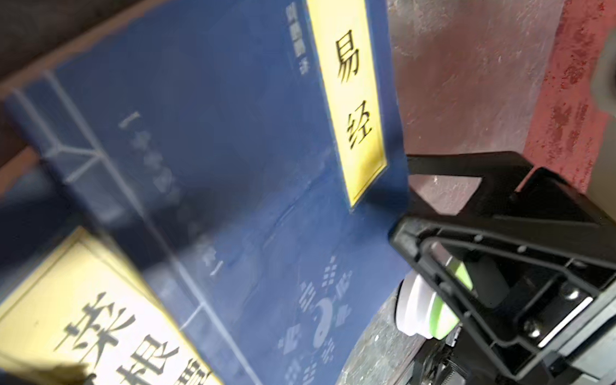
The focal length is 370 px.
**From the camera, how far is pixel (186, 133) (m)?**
0.091

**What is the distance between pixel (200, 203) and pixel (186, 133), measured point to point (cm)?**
1.9

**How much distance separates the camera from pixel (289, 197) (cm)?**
13.0

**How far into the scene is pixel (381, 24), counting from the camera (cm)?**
14.9

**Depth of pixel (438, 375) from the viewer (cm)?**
48.1

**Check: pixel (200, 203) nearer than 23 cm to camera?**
yep

